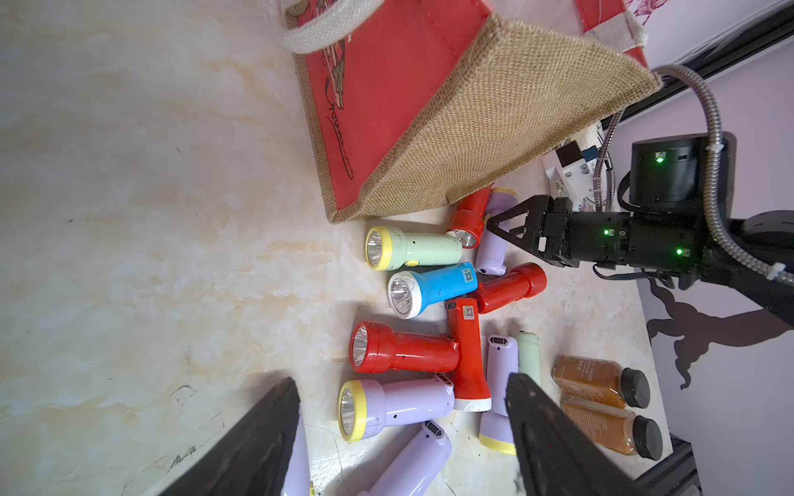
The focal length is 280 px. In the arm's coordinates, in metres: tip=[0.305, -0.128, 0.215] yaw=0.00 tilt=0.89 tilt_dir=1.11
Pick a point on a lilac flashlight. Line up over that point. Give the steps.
Lilac flashlight: at (406, 479)
Where the gripper would land: (299, 354)
Gap right in the image ~ 0.102 m
Gap up in the image ~ -0.105 m
Image right, in the arm's axes = (cos(yaw), sin(yaw)) = (cos(0.00), sin(0.00)) = (1.000, 0.000)
Image up, in the arm's axes = (-sin(yaw), cos(yaw)) = (0.000, 1.000)
Move = gap right * image right + gap up * image up = 0.102 * (1.000, 0.000) + (-0.105) * (0.000, 1.000) = (0.102, -0.105) m
Target = tip + move = (0.305, -0.128) + (0.102, -0.105) = (0.407, -0.233) m
Length of the move = sqrt(0.102**2 + (-0.105)**2) = 0.146 m
Lined up before moving (within 0.02 m)? 0.146 >= 0.02, so no
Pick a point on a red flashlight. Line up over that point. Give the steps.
Red flashlight: at (522, 283)
Where the gripper would land: (299, 354)
Gap right in the image ~ 0.287 m
Gap up in the image ~ 0.079 m
Image right, in the arm's axes = (cos(yaw), sin(yaw)) = (cos(0.00), sin(0.00)) = (1.000, 0.000)
Image up, in the arm's axes = (-sin(yaw), cos(yaw)) = (0.000, 1.000)
Move = gap right * image right + gap up * image up = 0.287 * (1.000, 0.000) + 0.079 * (0.000, 1.000) = (0.287, 0.079) m
Target = tip + move = (0.305, -0.128) + (0.287, 0.079) = (0.592, -0.049) m
Length of the move = sqrt(0.287**2 + 0.079**2) = 0.298 m
Lined up before moving (within 0.02 m)? 0.298 >= 0.02, so no
